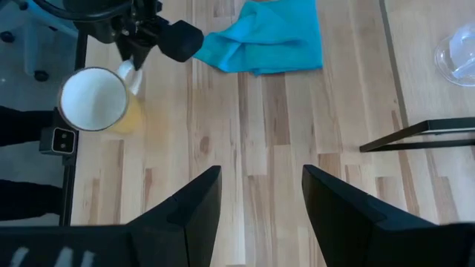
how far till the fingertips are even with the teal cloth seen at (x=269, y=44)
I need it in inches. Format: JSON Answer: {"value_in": 15}
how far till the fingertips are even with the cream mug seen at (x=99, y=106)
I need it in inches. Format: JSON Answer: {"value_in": 10}
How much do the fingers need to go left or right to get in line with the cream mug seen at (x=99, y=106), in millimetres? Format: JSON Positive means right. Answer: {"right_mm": -224}
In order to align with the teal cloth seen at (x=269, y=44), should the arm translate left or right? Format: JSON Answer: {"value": "right"}
